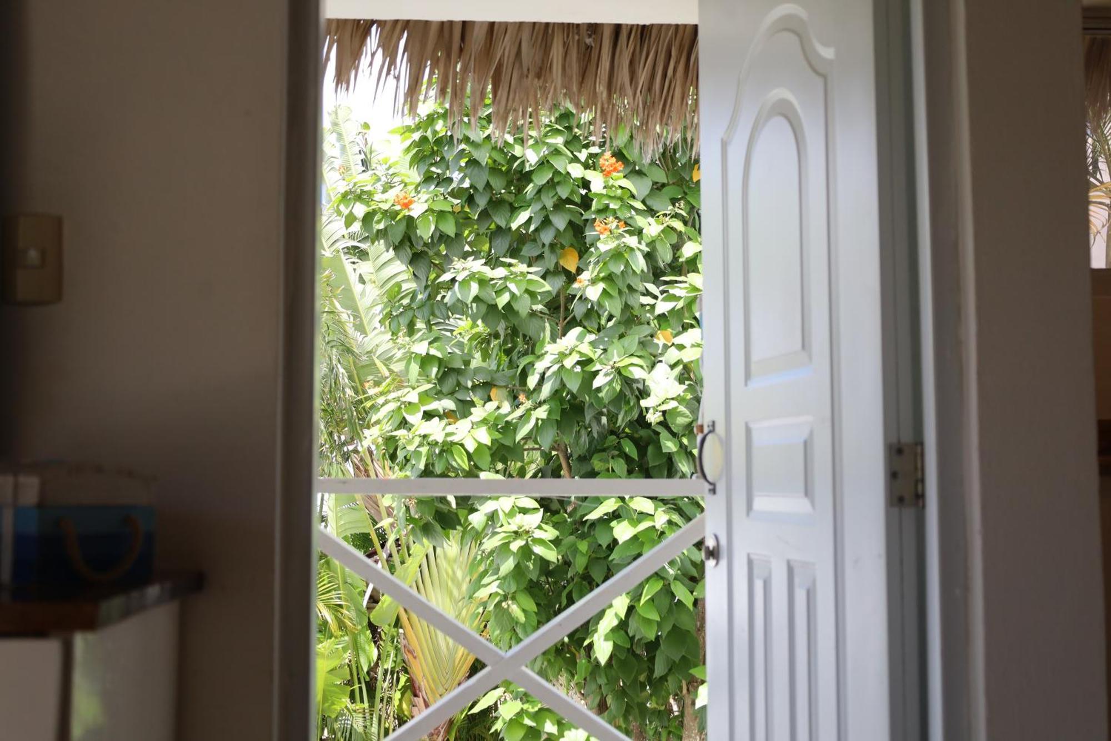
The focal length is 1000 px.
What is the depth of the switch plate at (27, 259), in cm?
121.0
